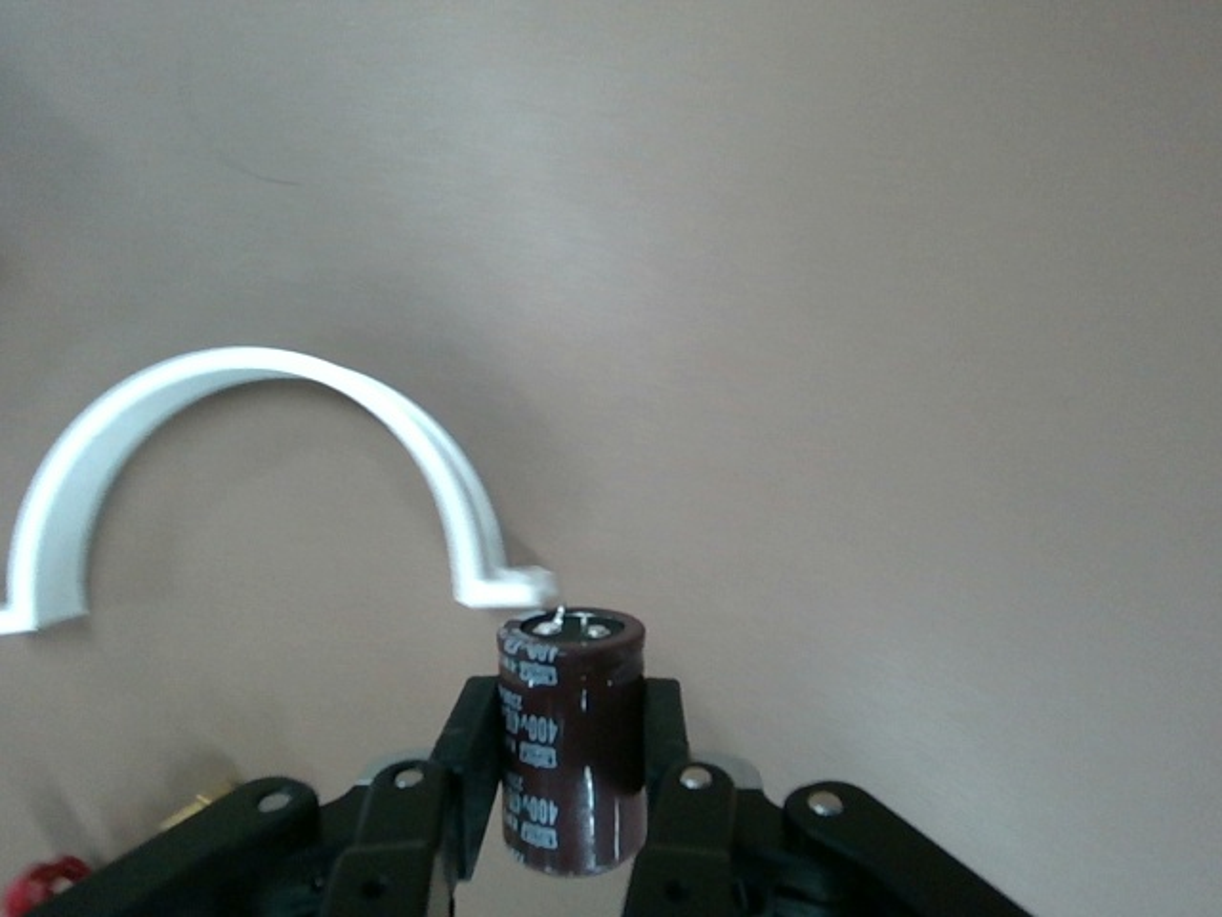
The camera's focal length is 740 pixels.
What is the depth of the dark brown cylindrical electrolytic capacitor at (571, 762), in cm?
13.9
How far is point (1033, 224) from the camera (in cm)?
25.7
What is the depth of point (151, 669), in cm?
27.1
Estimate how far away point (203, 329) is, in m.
0.27
